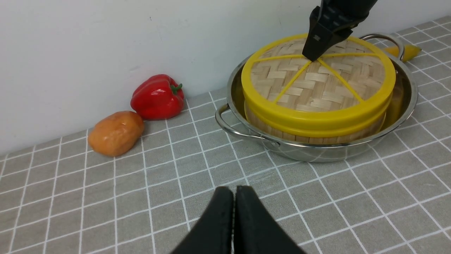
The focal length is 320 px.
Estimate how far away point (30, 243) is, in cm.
42.6
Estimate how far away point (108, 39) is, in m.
0.506
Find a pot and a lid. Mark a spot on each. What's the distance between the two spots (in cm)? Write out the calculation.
Pot: pixel (300, 151), depth ~ 42.1 cm
Lid: pixel (328, 94), depth ~ 42.2 cm
Offset in the image plane ~ 8.4 cm
Depth offset = 42.2 - 42.1 = 0.1 cm
Straight-line distance = sqrt(offset in the image plane**2 + depth offset**2) = sqrt(8.4**2 + 0.1**2) = 8.4 cm
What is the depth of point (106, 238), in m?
0.416
